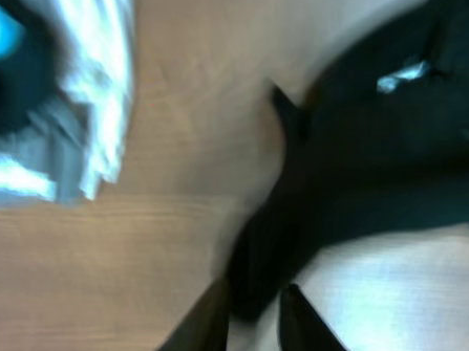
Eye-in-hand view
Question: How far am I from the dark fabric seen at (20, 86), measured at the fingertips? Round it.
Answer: It's 10 in.

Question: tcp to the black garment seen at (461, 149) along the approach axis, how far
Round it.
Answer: About 8 in.

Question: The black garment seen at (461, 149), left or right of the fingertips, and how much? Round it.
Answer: Roughly 7 in right for the black garment seen at (461, 149).

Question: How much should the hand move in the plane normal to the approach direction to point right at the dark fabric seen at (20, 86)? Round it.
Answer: The sideways and vertical offset from the gripper's axis to the dark fabric seen at (20, 86) is 7 in left and 1 in up.

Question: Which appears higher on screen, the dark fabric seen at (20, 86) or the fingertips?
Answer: The dark fabric seen at (20, 86) is higher in the picture.

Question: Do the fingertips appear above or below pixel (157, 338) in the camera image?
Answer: In the camera image, the fingertips are above pixel (157, 338).

